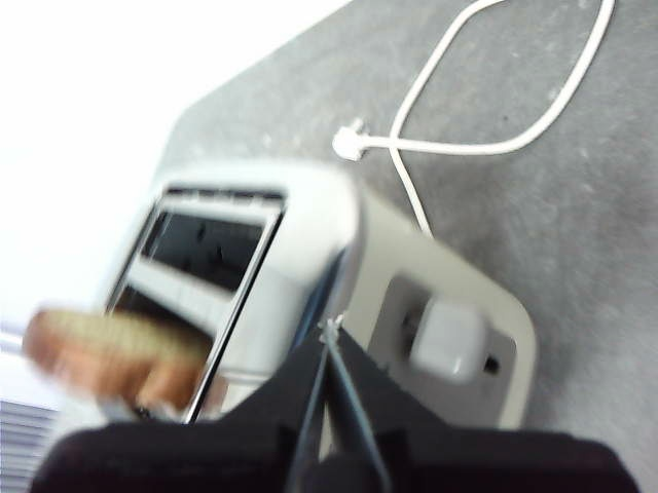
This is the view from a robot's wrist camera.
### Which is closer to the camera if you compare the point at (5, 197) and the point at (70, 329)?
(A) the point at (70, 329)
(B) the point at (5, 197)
(A) the point at (70, 329)

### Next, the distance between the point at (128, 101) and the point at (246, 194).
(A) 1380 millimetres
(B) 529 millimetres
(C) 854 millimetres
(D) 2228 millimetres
(C) 854 millimetres

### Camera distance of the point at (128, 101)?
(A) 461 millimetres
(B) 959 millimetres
(B) 959 millimetres

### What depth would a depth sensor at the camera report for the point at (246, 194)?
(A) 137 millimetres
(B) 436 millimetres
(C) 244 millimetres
(C) 244 millimetres

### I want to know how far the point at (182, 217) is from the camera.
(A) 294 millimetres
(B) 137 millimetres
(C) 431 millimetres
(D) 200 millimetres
(A) 294 millimetres

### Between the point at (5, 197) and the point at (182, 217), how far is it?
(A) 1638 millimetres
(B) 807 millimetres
(B) 807 millimetres

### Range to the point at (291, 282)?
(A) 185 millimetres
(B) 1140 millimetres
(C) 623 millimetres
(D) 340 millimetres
(A) 185 millimetres

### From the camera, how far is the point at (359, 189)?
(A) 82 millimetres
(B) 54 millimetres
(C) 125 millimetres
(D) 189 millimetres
(D) 189 millimetres

